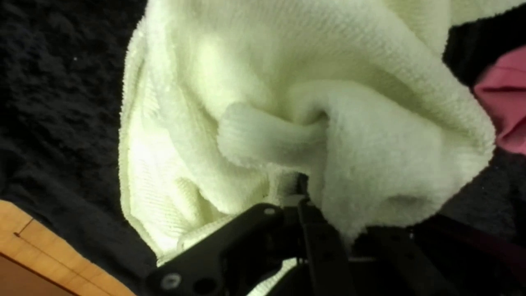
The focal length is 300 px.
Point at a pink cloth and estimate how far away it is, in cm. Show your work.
Pixel: (501, 86)
Opposite edges: (500, 58), (500, 146)
Span in pixels = 146 - 58 = 88 px
True span ≈ 3.9 cm
Distance = focal length · true span / span in pixels = 300 · 3.9 / 88 = 13.3 cm
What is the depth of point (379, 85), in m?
0.10
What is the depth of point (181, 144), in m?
0.13
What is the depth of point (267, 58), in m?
0.11
